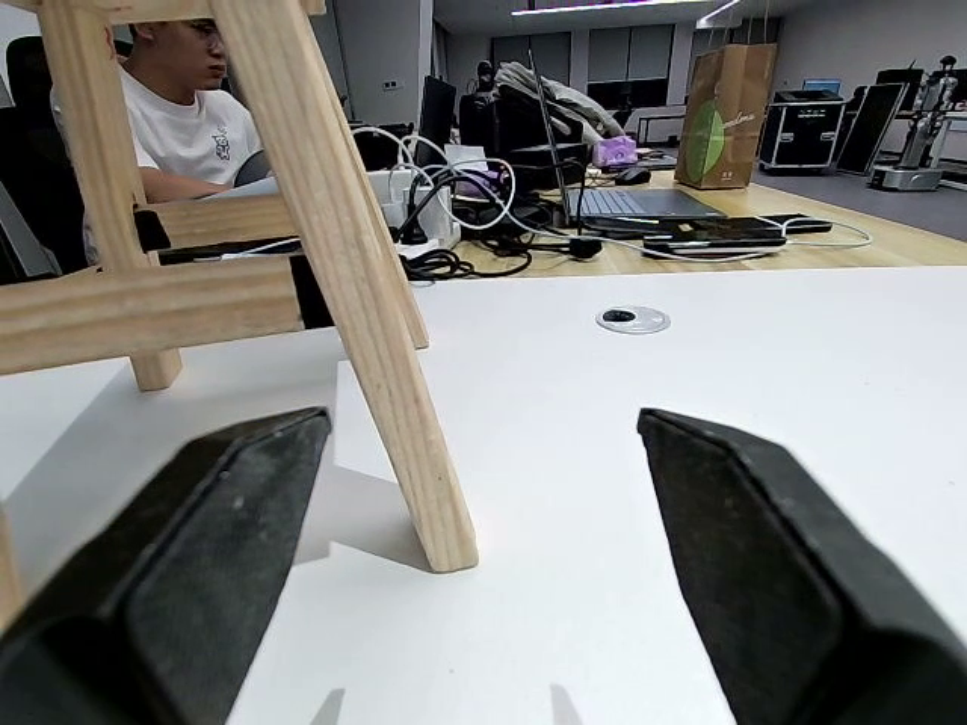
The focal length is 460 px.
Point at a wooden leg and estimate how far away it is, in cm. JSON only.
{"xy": [274, 49], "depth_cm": 11.8}
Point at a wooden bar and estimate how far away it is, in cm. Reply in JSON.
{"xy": [65, 320], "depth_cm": 14.4}
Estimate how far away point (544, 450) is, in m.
0.24
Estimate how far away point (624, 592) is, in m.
0.17
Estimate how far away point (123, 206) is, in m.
0.27
